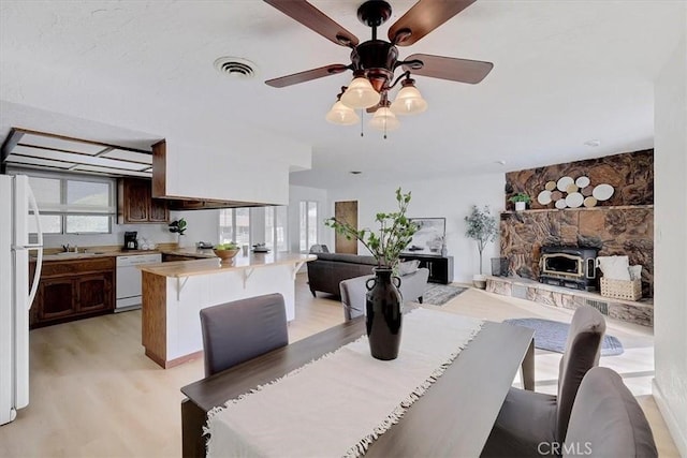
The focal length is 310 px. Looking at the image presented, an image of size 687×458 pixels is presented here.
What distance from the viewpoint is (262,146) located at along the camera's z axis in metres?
3.45

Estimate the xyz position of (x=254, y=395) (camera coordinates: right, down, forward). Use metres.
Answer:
(-0.30, 0.56, 1.05)

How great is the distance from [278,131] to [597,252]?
17.0 feet

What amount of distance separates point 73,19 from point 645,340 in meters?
5.50

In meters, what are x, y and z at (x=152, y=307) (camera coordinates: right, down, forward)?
(-1.82, 0.75, 2.98)

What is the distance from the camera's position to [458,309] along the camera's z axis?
466 cm

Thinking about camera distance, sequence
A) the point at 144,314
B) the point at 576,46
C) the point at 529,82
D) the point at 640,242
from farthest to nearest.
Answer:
the point at 640,242, the point at 144,314, the point at 529,82, the point at 576,46

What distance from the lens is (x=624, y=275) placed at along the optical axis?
4.45m

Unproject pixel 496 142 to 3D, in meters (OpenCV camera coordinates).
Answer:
(1.89, -1.08, 3.87)

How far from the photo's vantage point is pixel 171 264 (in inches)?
130

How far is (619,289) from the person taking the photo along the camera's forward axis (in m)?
4.30

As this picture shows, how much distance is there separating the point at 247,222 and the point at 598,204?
22.4ft

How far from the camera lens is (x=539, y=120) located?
310 centimetres

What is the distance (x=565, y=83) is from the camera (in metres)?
2.30

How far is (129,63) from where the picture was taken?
1.97m

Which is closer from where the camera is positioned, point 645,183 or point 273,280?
point 273,280

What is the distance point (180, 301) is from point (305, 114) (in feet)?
6.92

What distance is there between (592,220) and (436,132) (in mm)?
3502

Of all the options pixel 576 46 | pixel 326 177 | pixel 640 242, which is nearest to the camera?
pixel 576 46

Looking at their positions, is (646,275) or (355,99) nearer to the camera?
(355,99)

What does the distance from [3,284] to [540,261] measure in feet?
21.9

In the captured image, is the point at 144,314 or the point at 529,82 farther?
the point at 144,314

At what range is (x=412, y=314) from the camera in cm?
201
